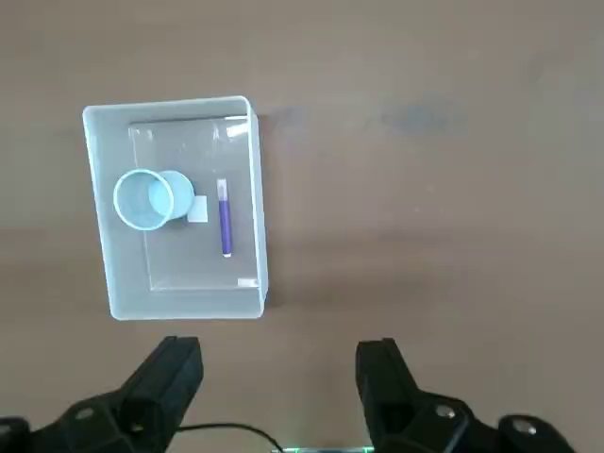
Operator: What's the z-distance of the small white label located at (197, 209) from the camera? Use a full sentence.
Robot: The z-distance from the camera to the small white label located at (197, 209) is 62.8 cm.
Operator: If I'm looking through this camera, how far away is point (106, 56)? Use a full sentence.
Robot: Relative to the camera, point (106, 56) sits at a depth of 59.3 cm.
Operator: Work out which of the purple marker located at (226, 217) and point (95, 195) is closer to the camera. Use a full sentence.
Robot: In the depth comparison of the purple marker located at (226, 217) and point (95, 195), the closer one is point (95, 195).
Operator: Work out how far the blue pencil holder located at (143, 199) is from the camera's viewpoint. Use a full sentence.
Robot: From where the picture was taken, the blue pencil holder located at (143, 199) is about 58.3 cm away.
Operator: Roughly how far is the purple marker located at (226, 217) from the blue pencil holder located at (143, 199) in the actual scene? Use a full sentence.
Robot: A string stretched from the purple marker located at (226, 217) to the blue pencil holder located at (143, 199) would measure 13.2 cm.
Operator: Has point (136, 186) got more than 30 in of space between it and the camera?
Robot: no
